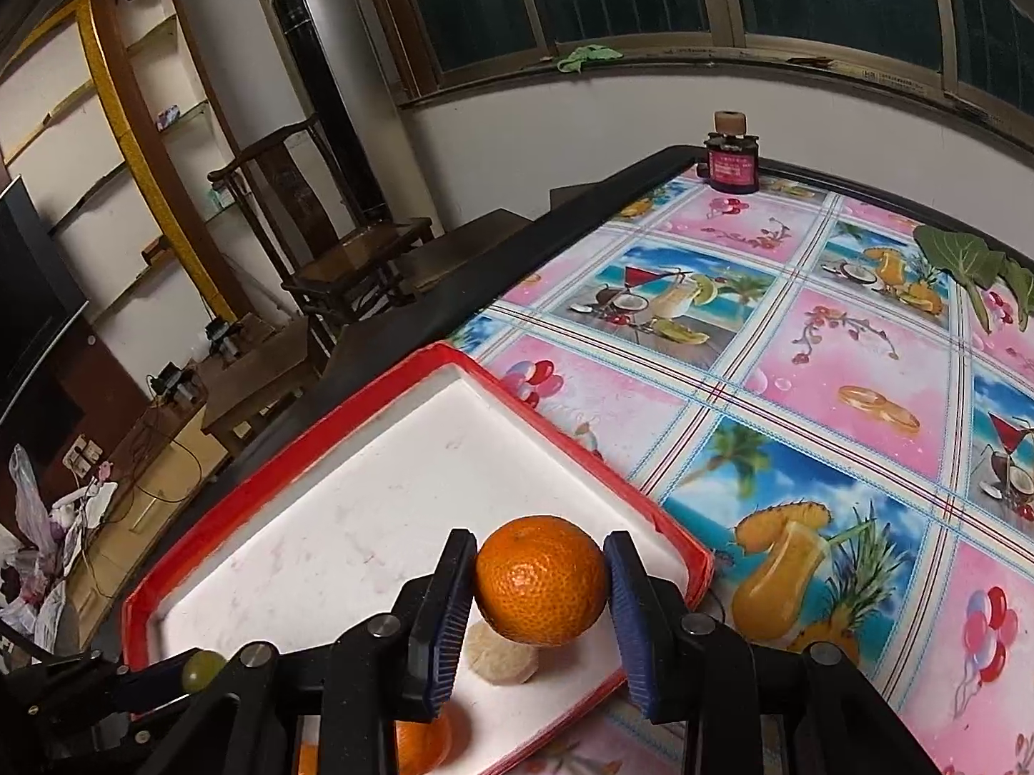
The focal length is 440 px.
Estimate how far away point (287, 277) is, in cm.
130.6
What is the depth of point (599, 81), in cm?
101.3
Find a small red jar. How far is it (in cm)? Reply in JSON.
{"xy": [731, 163], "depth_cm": 36.2}
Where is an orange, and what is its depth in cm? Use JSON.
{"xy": [542, 579], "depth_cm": 9.9}
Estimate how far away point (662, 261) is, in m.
0.32
